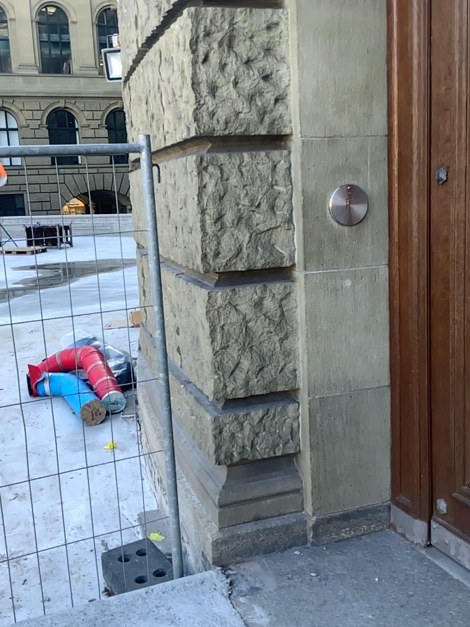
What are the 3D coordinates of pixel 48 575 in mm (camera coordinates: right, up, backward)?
(-876, -1231, -3404)

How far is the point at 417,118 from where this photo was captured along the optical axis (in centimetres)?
263

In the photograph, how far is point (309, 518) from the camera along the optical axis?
2.98 meters

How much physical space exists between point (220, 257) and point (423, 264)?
2.54ft

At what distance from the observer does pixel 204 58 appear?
8.59 feet

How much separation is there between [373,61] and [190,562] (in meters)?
2.17

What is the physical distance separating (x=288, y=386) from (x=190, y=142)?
3.38 ft

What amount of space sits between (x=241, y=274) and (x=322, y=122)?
0.65m

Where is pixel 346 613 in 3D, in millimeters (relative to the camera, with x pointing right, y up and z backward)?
(384, -1032, -2478)

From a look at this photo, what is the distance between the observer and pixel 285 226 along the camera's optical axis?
278cm

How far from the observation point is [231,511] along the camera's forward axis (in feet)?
9.74

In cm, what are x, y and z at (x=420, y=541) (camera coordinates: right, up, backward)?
(75, -92, -288)

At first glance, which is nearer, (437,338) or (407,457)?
(437,338)

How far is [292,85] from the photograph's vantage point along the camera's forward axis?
2665mm

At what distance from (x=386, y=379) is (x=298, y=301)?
528 mm

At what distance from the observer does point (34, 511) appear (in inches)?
160

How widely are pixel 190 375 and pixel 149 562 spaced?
3.65ft

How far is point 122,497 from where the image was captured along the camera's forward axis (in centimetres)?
429

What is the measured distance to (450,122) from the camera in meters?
2.49
